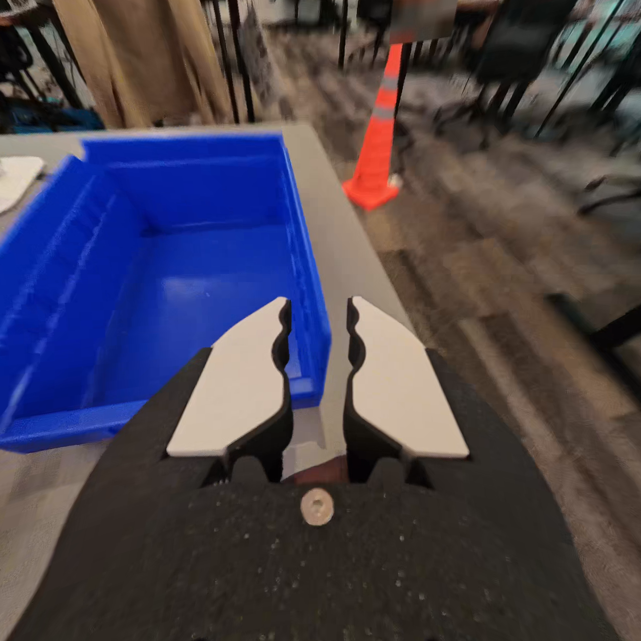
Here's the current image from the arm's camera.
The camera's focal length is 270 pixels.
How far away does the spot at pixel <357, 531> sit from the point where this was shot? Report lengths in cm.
4.6 cm, roughly.
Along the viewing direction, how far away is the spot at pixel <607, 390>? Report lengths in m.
1.042 m from the camera.
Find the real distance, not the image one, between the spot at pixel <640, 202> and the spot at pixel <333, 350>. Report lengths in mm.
Close to 2797 mm.
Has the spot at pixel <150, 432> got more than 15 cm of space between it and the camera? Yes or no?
no
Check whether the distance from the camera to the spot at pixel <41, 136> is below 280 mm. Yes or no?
no
